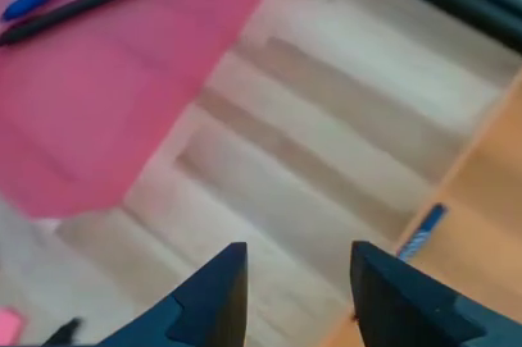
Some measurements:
right or left: gripper position relative to the blue pen @ (x=32, y=0) in the photo? Return JSON. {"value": "right"}
In the camera image, is the black pen @ (x=30, y=27) up or down from the pink eraser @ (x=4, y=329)? Return JSON. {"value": "up"}
Which way, right or left, must a person slide the pink eraser in this image to put it in line with the gripper? Return JSON. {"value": "right"}
How far should the black pen @ (x=30, y=27) move left/right, up/down and forward/back, in the camera's frame, to reach where the blue pen @ (x=32, y=0) is? (Unit: centimeters) Positive means right and up and forward. Return JSON. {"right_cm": 0.1, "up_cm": 2.1, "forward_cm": 0.1}
